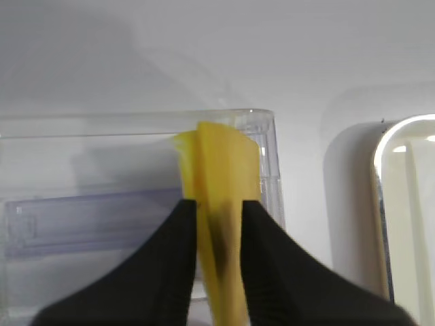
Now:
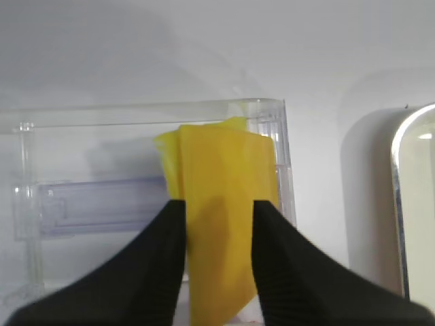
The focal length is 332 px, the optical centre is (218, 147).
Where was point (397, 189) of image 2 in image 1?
[381, 199]
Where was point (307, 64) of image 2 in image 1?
[291, 79]
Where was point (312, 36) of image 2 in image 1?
[295, 52]
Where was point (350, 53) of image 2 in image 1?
[331, 70]
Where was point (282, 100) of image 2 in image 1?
[267, 113]
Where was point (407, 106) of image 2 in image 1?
[383, 120]
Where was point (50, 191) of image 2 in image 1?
[19, 208]
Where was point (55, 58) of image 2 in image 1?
[28, 65]
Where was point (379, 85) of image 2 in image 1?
[358, 101]
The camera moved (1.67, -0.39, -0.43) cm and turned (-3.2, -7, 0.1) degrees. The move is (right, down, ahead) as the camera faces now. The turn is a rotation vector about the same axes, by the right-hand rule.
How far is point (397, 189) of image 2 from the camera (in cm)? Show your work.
In image 1: (381, 199)
Lens distortion: small
With the camera's turn undone = (381, 199) rotated by (3.2, 7, -0.1) degrees = (433, 183)
Shift in x = 433 − 397 = 36 px
Pixels from centre = 433 − 218 = 215 px
Depth = (focal length × move right − pixels from centre × move ahead) ÷ shift = (332 × 1.67 − 215 × (-0.43)) ÷ 36 = (554.44 − (-92.45)) ÷ 36 = 646.89 ÷ 36 = 18.0 cm
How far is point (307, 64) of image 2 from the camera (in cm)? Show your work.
In image 1: (291, 79)
Lens distortion: small
With the camera's turn undone = (291, 79) rotated by (3.2, 7, -0.1) degrees = (336, 56)
Shift in x = 336 − 307 = 29 px
Pixels from centre = 336 − 218 = 118 px
Depth = (focal length × move right − pixels from centre × move ahead) ÷ shift = (332 × 1.67 − 118 × (-0.43)) ÷ 29 = (554.44 − (-50.74)) ÷ 29 = 605.18 ÷ 29 = 20.9 cm
